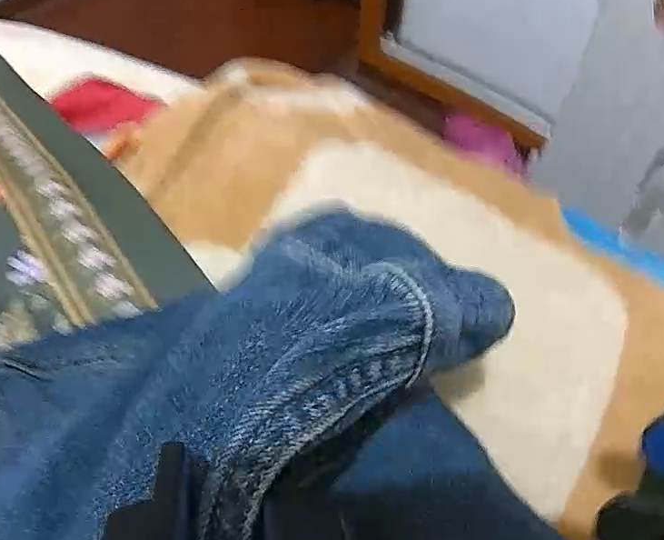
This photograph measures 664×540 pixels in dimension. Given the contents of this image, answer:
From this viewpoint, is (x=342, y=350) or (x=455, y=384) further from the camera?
(x=455, y=384)

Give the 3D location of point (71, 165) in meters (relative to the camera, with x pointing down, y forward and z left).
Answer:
(-0.062, 0.286, 0.144)

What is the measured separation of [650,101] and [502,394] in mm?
571

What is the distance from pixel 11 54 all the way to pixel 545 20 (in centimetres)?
92.0

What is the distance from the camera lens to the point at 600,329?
0.24 metres

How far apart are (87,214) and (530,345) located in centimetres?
22.2

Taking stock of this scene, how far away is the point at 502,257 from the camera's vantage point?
0.27m

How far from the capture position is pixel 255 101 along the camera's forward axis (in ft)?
1.08

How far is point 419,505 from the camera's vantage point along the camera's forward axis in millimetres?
139

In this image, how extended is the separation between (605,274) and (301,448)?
22.0 cm

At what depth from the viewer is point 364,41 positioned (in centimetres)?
116.1

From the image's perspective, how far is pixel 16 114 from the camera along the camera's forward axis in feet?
1.09

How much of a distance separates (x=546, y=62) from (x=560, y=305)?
0.92 metres

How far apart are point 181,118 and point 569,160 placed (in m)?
0.63

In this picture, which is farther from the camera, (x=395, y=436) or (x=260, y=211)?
(x=260, y=211)

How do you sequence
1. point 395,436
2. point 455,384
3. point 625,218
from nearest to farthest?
point 395,436 < point 455,384 < point 625,218

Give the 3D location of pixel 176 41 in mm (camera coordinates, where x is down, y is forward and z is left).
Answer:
(-578, 1273, 364)

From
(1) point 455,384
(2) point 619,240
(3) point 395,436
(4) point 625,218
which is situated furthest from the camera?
(4) point 625,218

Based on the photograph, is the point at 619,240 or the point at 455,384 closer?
the point at 455,384

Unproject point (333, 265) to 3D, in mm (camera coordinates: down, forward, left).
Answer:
(-1, 155, -1)

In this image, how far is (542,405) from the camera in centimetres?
21.7

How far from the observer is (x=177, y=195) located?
0.909 ft

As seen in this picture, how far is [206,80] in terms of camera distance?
1.18m
